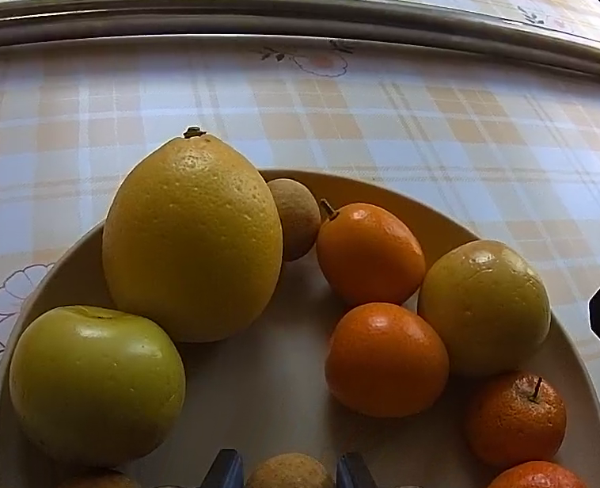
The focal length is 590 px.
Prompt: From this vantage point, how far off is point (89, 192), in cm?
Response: roughly 23.3 cm

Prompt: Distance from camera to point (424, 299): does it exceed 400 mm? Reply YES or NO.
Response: NO

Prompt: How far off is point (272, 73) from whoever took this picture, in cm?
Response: roughly 31.2 cm

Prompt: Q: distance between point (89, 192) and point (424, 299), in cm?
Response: roughly 13.9 cm

